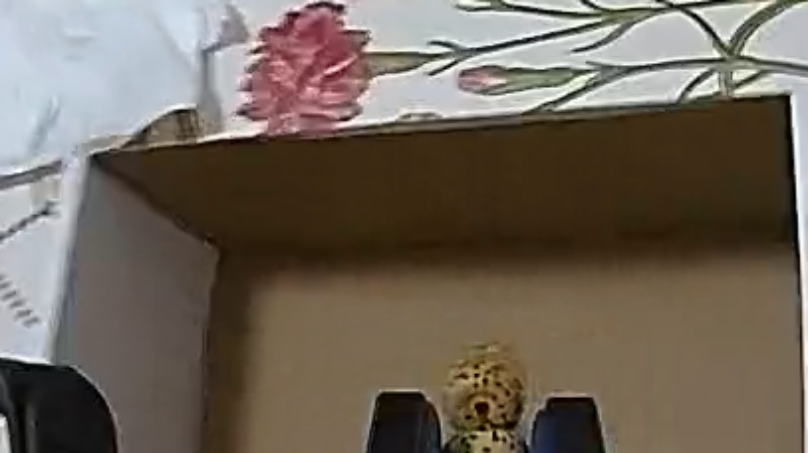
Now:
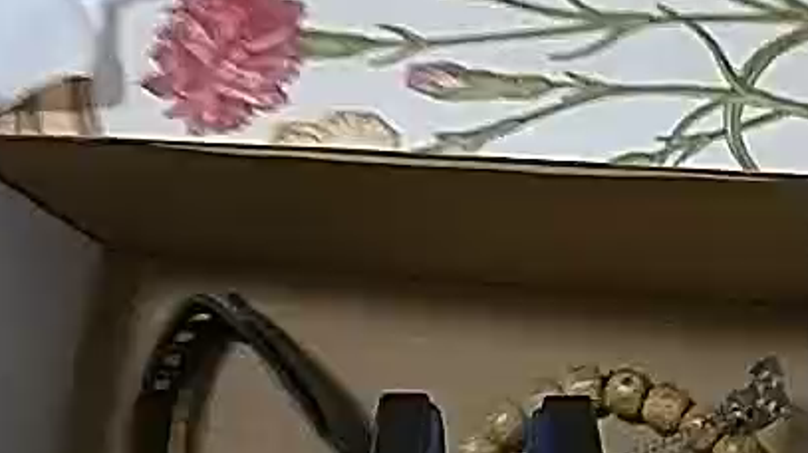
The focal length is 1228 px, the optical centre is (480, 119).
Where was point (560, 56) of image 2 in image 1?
[582, 49]
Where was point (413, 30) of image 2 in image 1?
[460, 42]
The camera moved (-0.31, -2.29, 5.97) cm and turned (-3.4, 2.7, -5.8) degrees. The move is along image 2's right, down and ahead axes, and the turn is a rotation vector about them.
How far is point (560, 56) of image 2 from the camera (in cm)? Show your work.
Match in image 1: (582, 49)
Lens distortion: small
Without the rotation = (582, 49) rotated by (3.4, -2.7, 5.8) degrees = (535, -16)
Shift in y = -16 − 56 = -72 px
Pixels from centre = -16 − 119 = -135 px
Depth = (focal length × move down − pixels from centre × move ahead) / shift = (1228 × (-2.29) − (-135) × 5.97) / (-72) = (-2812.12 − (-805.95)) / (-72) = -2006.17 / (-72) = 27.9 cm
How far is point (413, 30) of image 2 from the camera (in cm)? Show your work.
Match in image 1: (460, 42)
Lens distortion: small
Without the rotation = (460, 42) rotated by (3.4, -2.7, 5.8) degrees = (413, -36)
Shift in y = -36 − 30 = -66 px
Pixels from centre = -36 − 119 = -155 px
Depth = (focal length × move down − pixels from centre × move ahead) / shift = (1228 × (-2.29) − (-155) × 5.97) / (-66) = (-2812.12 − (-925.35)) / (-66) = -1886.77 / (-66) = 28.6 cm
